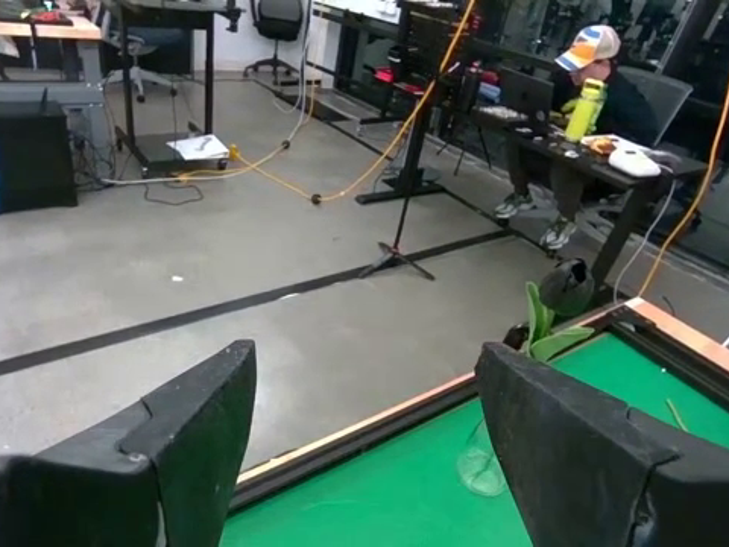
From the camera, how far is point 123,53? I need it in m. Answer: 2.9
Is the gap between the camera and point 239,330 smaller than 0.8m? Reply YES or NO. Answer: NO
Report the depth value at point 593,205. I need it in m. Answer: 2.9
Can you tell how far point 227,245 is from the camera? I need it in m. Answer: 2.5
Need depth of point 462,350 from the camera. I need it in m. Answer: 2.1
Given point 693,365 and point 301,351, return the one closer to the camera. Answer: point 693,365
